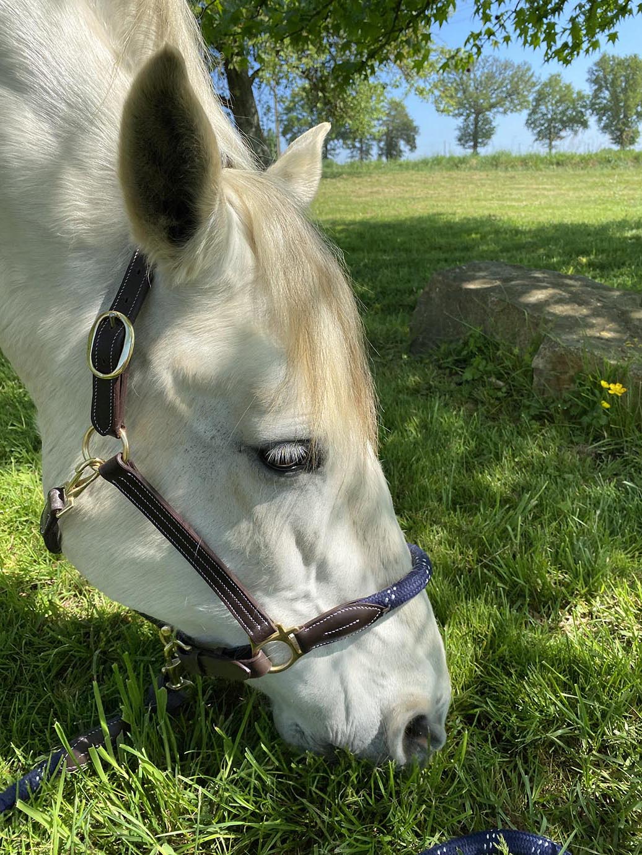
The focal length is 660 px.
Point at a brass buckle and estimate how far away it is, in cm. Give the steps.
Pixel: (125, 343)
Edges: (108, 379), (116, 311)
Size in the image = √((116 − 108)² + (379 − 311)²) = 68 px
True size ≈ 4.9 cm
Distance = focal length × true size / size in the image = 660 × 4.9 / 68 = 47.6 cm
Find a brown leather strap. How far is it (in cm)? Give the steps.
Pixel: (189, 546)
Edges: (110, 459), (269, 634)
Size in the image = √((269 − 110)² + (634 − 459)²) = 236 px
True size ≈ 18.5 cm
Distance = focal length × true size / size in the image = 660 × 18.5 / 236 = 51.7 cm
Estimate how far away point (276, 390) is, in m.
0.481
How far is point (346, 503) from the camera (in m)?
0.540
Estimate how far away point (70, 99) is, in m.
0.498
